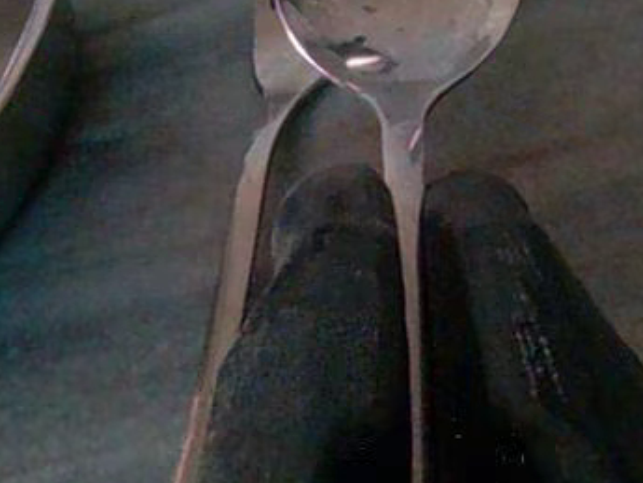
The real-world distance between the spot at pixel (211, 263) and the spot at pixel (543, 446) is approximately 3.0 inches.
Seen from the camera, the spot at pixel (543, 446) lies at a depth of 2.4 inches.
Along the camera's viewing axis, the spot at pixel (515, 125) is 4.7 inches out.
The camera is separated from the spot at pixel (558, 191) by 4.3 inches.
